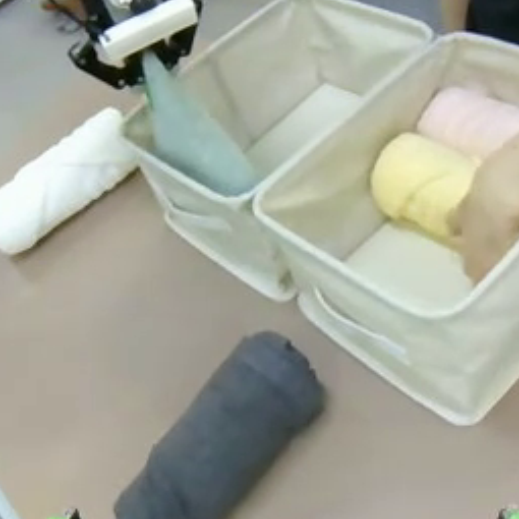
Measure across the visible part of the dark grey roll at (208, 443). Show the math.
Actual span ~ 7.9 cm
Endpoints: (180, 419), (253, 484)
Span in the image = sqrt((253 - 180)**2 + (484 - 419)**2) = 98 px
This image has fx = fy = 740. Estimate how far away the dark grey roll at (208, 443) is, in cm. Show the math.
Depth = focal length * actual span / span in the image = 740 * 7.9 / 98 = 59.7 cm
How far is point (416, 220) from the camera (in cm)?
68.8
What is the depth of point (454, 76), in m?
0.68
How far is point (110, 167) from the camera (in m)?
0.87
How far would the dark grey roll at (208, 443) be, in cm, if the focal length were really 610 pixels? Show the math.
Depth = focal length * actual span / span in the image = 610 * 7.9 / 98 = 49.2 cm
